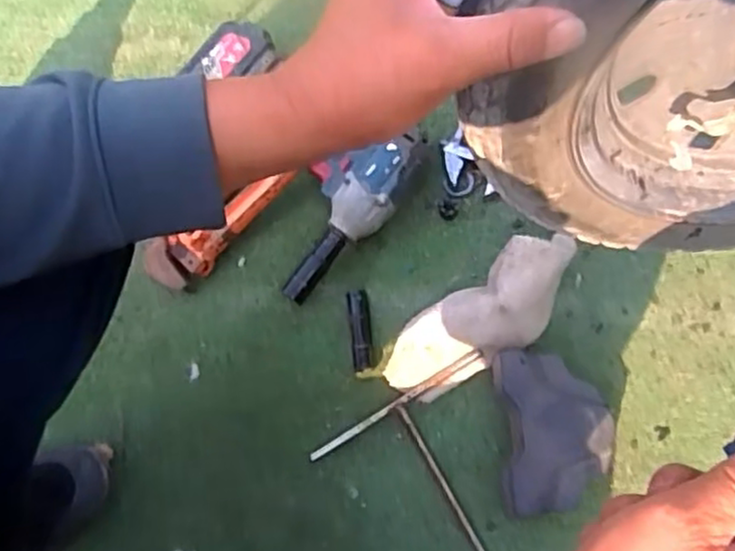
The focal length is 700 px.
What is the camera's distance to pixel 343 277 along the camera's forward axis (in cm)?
69.9

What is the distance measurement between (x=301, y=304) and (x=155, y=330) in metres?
0.151

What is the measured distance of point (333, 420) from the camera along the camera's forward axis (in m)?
0.653

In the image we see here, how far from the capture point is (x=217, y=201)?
1.147ft

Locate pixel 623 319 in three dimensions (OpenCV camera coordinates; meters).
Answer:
(0.246, 0.042, 0.658)

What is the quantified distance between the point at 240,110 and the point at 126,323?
17.45 inches

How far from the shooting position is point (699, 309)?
0.651 meters

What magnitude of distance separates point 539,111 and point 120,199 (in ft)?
0.706

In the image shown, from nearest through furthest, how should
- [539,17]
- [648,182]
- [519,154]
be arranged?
[539,17] → [519,154] → [648,182]

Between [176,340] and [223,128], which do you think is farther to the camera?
[176,340]

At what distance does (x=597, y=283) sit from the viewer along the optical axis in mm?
672

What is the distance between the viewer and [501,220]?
70.9 cm

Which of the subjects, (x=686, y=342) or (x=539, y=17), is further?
(x=686, y=342)

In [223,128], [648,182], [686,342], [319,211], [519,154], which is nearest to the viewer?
[223,128]

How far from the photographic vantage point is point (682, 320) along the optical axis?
65.2cm

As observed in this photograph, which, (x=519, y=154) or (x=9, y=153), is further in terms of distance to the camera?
(x=519, y=154)

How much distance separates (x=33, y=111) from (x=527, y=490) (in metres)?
0.453

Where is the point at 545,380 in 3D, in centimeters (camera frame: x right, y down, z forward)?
(15.3, 9.0, 59.3)

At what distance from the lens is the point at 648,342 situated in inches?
25.54

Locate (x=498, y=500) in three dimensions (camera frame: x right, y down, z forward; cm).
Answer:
(11.7, 20.1, 61.6)

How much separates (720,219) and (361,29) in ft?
1.106

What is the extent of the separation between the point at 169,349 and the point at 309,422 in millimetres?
163

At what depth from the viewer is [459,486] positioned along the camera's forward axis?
2.038ft
